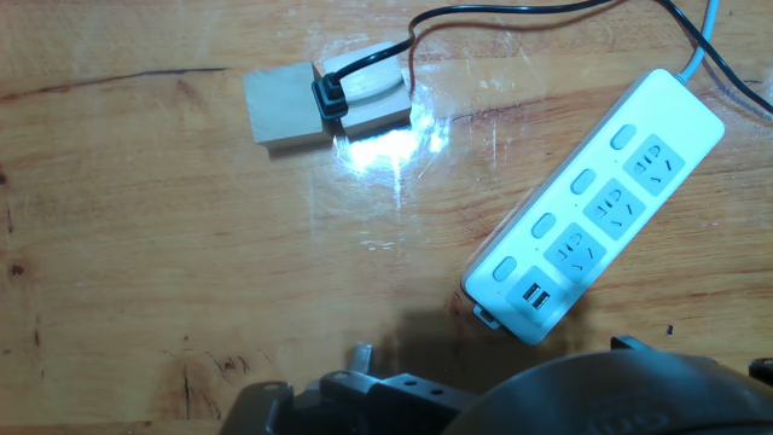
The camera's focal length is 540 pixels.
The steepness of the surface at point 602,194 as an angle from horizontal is 1°.
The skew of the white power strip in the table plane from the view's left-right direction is 49°.
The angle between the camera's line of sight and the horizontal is 89°.
